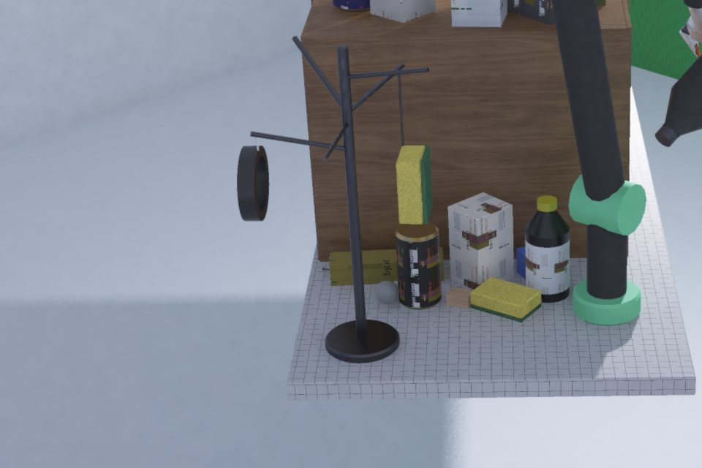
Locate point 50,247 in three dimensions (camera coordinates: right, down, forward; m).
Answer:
(-0.912, 0.041, 4.899)

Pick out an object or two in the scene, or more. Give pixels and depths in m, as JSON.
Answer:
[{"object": "block", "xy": [458, 297], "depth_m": 2.447}]

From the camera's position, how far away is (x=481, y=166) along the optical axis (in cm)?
252.1

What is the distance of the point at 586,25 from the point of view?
83.88 inches

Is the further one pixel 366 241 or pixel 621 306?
pixel 366 241

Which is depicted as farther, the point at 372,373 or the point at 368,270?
the point at 368,270

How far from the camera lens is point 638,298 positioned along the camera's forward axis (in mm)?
2380

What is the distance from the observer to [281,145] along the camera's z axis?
18.053 feet

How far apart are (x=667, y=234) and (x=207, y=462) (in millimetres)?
1655

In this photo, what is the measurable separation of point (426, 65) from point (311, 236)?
2426 mm

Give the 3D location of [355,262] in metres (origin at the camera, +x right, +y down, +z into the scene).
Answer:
(0.007, 0.040, 2.302)

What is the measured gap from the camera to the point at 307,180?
5.225m

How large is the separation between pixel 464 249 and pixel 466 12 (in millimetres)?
363

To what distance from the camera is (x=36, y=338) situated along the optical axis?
14.405 feet

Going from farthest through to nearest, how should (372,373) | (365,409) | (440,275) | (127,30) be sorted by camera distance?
1. (127,30)
2. (365,409)
3. (440,275)
4. (372,373)

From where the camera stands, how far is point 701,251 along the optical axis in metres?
4.611

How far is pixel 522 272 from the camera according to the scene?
252.4 cm

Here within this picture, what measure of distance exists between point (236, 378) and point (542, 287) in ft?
5.964
